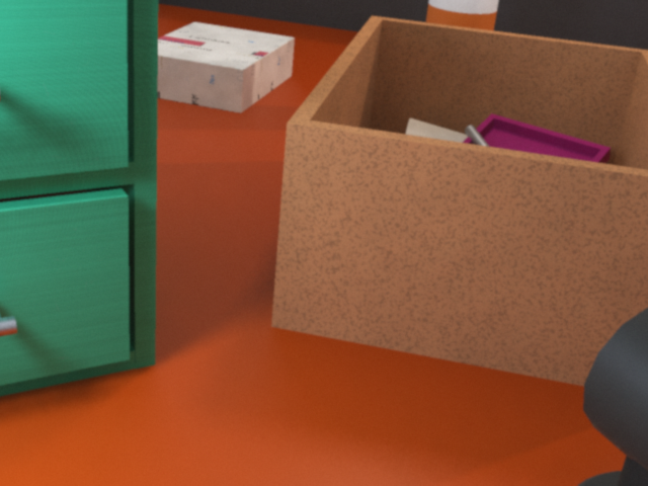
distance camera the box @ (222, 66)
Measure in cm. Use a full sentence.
From where the picture was taken, the box @ (222, 66) is about 115.8 cm away.

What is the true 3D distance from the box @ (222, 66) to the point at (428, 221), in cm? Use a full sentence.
Measured point to point, the box @ (222, 66) and the point at (428, 221) are 59.8 cm apart.

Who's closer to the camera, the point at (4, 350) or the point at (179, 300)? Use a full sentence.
For the point at (4, 350) versus the point at (179, 300), closer to the camera is the point at (4, 350).

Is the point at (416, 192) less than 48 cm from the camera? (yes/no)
No

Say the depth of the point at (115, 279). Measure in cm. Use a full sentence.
The z-distance from the camera to the point at (115, 279) is 58.4 cm.

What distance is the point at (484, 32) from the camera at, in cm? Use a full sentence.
The range from the camera to the point at (484, 32) is 95.6 cm.

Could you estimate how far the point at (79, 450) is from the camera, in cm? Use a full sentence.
Seen from the camera, the point at (79, 450) lies at a depth of 55.3 cm.

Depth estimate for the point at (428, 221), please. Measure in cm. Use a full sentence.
From the look of it, the point at (428, 221) is 64.1 cm from the camera.

